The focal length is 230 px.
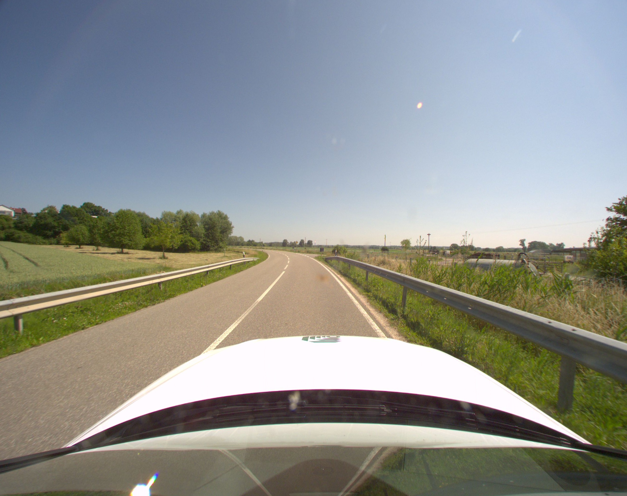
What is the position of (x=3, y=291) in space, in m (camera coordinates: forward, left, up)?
(9.72, 13.03, -1.85)

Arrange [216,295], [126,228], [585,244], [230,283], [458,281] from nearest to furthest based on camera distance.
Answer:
[458,281], [216,295], [230,283], [585,244], [126,228]

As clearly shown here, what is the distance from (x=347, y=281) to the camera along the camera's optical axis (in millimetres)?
10594

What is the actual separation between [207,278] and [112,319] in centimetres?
552

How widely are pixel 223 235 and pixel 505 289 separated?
7832 cm

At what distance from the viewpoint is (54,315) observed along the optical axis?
567 cm

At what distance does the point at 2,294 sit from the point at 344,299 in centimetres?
1397

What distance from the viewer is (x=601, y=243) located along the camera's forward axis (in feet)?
53.4

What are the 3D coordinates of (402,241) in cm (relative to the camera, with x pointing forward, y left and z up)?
(3382, -1226, 68)

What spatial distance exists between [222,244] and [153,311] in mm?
71425

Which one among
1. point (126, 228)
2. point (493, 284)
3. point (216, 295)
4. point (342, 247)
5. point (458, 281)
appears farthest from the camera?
point (126, 228)

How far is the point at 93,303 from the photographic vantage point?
23.1 ft

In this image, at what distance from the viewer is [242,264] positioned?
66.1ft

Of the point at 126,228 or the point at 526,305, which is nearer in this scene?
the point at 526,305

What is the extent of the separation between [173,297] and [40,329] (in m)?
3.58

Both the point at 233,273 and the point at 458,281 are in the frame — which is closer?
the point at 458,281

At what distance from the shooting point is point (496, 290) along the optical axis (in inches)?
233

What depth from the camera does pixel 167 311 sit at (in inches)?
239

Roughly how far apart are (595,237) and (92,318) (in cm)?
2682

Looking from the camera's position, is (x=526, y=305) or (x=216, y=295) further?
(x=216, y=295)

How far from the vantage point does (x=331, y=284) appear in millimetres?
9359

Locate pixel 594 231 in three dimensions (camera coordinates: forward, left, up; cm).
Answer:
(1621, -1914, 103)

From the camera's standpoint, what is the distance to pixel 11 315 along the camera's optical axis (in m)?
4.06
